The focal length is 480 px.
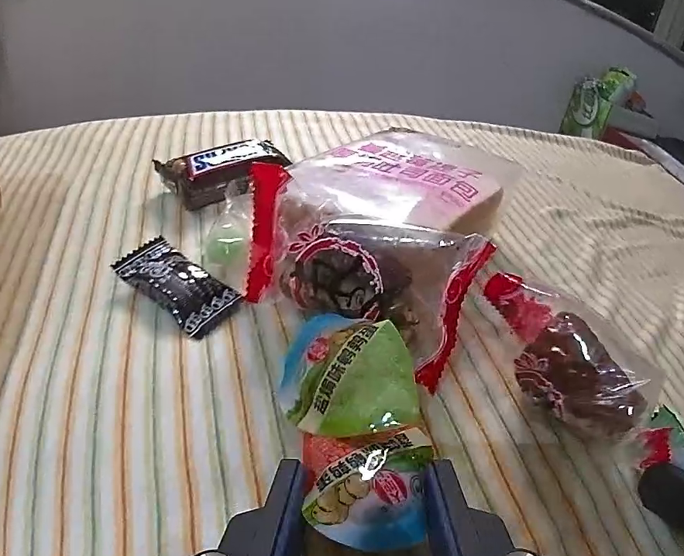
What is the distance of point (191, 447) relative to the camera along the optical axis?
123mm

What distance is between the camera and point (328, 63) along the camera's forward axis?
0.718 metres

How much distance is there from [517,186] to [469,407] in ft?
0.667

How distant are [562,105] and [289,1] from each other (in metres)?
0.593

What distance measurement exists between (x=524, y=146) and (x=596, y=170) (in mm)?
72

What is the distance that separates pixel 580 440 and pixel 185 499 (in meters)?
0.128

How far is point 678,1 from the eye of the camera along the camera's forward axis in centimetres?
146.2

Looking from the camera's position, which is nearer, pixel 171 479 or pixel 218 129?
pixel 171 479

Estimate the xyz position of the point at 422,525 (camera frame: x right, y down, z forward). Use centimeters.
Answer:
(1.9, 5.7, 9.9)

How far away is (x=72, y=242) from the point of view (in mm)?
191

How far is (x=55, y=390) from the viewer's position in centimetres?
12.8

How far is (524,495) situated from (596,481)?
0.099ft

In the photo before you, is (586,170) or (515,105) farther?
(515,105)

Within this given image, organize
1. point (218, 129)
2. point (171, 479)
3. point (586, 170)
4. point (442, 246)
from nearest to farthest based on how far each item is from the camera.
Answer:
1. point (171, 479)
2. point (442, 246)
3. point (218, 129)
4. point (586, 170)

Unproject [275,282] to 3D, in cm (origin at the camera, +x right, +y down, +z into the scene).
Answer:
(-2.4, 0.1, 17.2)

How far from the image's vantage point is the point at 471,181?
0.212 m

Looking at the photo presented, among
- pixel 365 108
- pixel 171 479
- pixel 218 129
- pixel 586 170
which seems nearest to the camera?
pixel 171 479

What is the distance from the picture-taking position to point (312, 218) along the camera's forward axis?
0.155 metres

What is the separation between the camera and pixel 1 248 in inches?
7.14

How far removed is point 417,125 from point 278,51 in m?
0.428

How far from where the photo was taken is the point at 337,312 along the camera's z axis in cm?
14.9

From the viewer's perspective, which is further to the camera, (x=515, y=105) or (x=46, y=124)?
(x=515, y=105)

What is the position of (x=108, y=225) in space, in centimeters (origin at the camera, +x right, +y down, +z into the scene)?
(-10.8, -2.7, 20.3)
